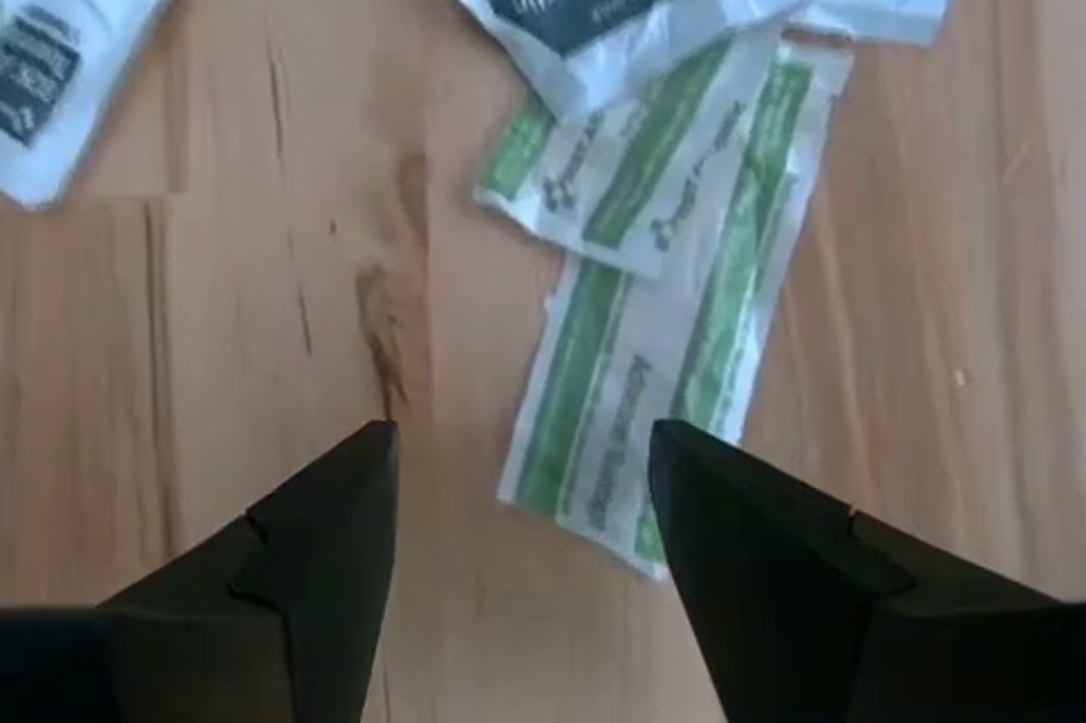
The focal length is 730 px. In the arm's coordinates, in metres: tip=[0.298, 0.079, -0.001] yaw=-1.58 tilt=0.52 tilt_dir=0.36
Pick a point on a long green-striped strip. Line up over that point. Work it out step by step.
Long green-striped strip: at (666, 289)
Spot straight below the gripper: (542, 446)
Error right in the picture ≈ 0.020 m
Error up in the picture ≈ 0.024 m
Picture right, in the arm's axes = (cos(yaw), sin(yaw)) = (cos(-1.58), sin(-1.58)) = (-0.009, -1.000)
Picture up, in the arm's axes = (-sin(yaw), cos(yaw)) = (1.000, -0.009)
Move = error right * picture right + error up * picture up = 0.020 * (-0.009, -1.000) + 0.024 * (1.000, -0.009) = (0.024, -0.020) m
Target = tip + move = (0.298, 0.079) + (0.024, -0.020) = (0.322, 0.059) m
Distance to move = sqrt(0.024^2 + (-0.020)^2) = 0.031 m
Lined up before the move (within 0.02 m)? 0.031 >= 0.02, so no
